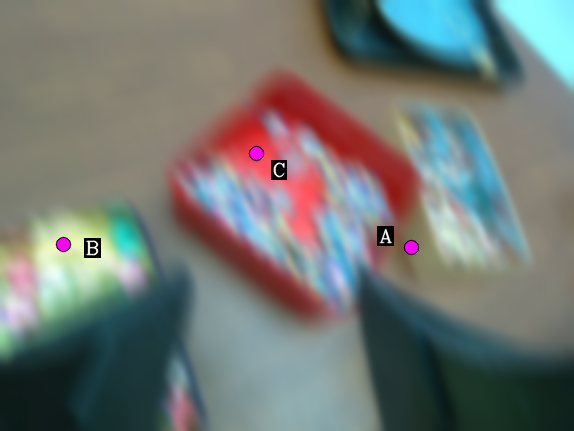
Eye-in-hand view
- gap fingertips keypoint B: 22.0 cm
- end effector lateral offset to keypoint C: Left 3.0 cm
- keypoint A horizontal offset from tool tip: Right 13.5 cm
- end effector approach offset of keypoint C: 22.4 cm
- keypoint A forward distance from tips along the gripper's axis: 14.3 cm
